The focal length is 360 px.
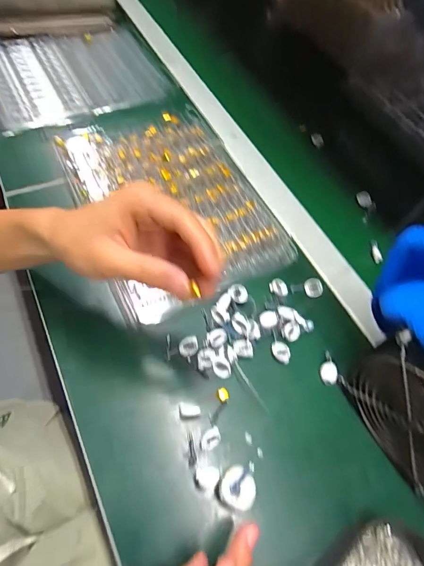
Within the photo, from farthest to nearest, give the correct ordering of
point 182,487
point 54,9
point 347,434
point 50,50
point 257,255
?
point 54,9
point 50,50
point 257,255
point 347,434
point 182,487

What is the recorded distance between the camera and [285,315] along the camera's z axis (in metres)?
0.377

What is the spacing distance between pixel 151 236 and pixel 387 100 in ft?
1.818

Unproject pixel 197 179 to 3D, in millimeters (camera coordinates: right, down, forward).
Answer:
(-19, -130, 453)

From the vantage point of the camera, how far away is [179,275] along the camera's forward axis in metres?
0.236

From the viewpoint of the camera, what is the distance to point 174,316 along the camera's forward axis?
1.231 ft

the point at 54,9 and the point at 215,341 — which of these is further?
the point at 54,9

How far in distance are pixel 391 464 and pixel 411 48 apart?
627 millimetres

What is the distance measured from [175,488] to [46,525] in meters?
0.225

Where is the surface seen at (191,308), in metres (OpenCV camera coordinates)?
(-0.021, 0.026, 0.374)

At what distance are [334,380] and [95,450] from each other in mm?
229

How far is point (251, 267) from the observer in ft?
1.338

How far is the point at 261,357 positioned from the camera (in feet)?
1.182

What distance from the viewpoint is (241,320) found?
36.8cm

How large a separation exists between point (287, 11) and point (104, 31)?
429mm

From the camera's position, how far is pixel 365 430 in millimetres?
335

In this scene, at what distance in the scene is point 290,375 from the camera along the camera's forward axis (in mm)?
355

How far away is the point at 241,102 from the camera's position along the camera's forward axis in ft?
3.396

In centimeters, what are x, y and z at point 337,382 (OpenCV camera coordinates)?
(12.2, 9.7, 35.0)

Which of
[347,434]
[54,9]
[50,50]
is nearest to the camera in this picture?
[347,434]

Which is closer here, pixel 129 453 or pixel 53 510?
pixel 129 453

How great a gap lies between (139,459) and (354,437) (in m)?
0.196

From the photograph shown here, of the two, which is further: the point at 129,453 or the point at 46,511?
the point at 46,511
